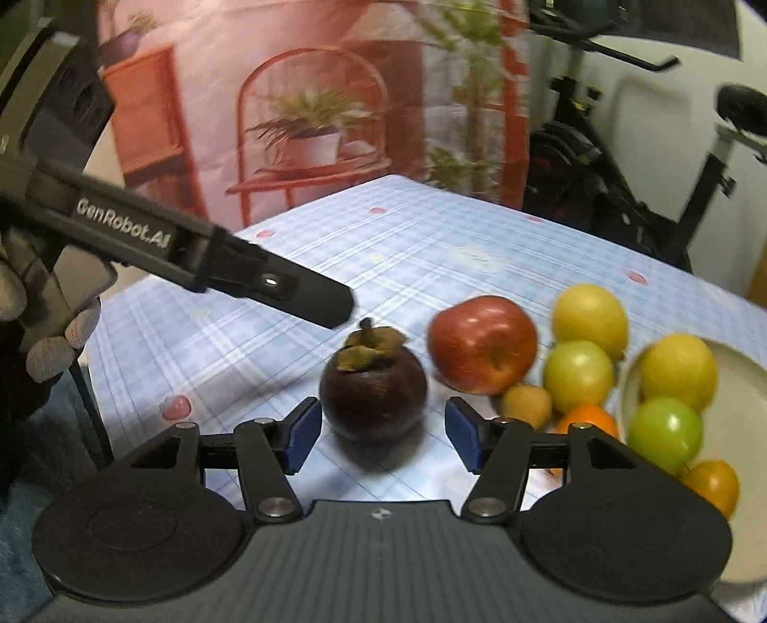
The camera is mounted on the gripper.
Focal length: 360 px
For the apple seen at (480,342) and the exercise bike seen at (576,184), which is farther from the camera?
The exercise bike.

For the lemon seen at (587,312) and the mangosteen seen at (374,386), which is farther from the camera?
The lemon.

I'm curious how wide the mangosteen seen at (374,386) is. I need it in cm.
5.4cm.

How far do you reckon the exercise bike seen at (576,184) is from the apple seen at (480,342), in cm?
111.5cm.

